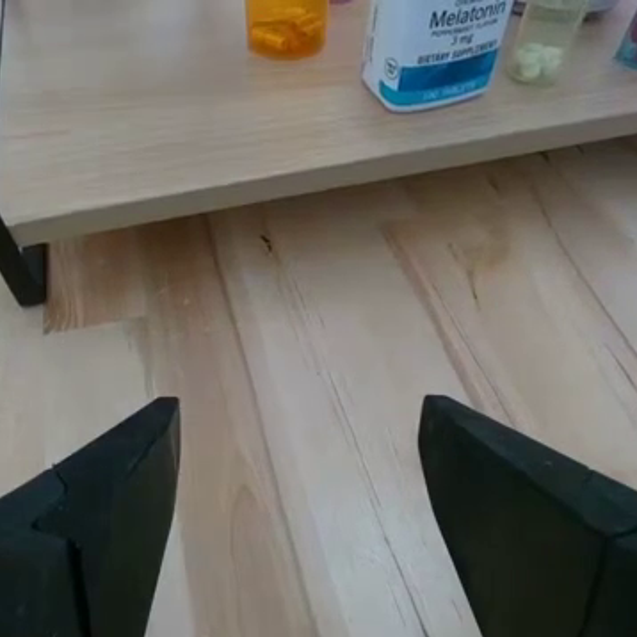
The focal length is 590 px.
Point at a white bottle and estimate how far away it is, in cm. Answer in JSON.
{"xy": [433, 38], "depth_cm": 21.7}
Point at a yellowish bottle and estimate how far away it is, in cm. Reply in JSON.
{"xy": [274, 34], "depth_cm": 27.2}
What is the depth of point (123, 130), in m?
0.249
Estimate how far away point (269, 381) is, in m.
0.224
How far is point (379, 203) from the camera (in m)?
0.283
